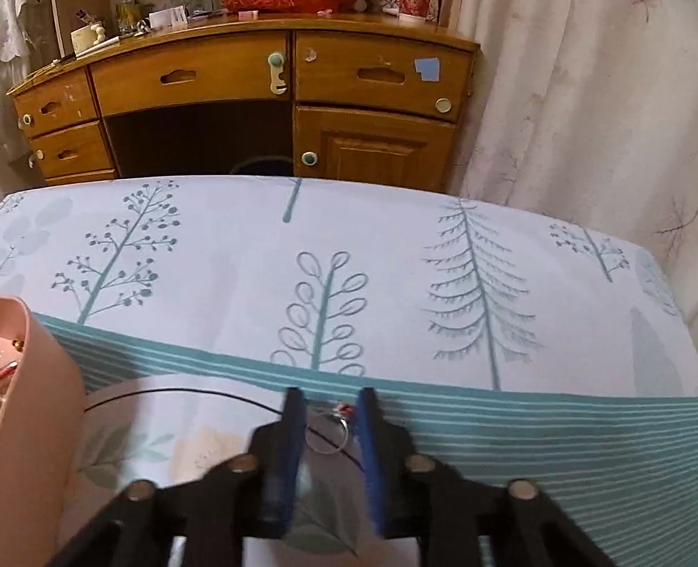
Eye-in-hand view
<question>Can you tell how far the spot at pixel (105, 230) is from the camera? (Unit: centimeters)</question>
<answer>Close to 18.7 centimeters.</answer>
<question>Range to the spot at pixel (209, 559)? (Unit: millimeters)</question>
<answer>Approximately 43 millimeters.</answer>
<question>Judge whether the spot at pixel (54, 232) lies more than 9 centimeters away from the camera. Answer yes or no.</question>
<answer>Yes.</answer>
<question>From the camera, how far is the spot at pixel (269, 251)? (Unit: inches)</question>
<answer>I'd estimate 7.1 inches.</answer>
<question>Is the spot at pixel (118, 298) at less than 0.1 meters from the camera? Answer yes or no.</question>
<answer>No.</answer>
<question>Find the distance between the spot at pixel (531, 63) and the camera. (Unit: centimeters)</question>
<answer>37.0 centimeters from the camera.</answer>
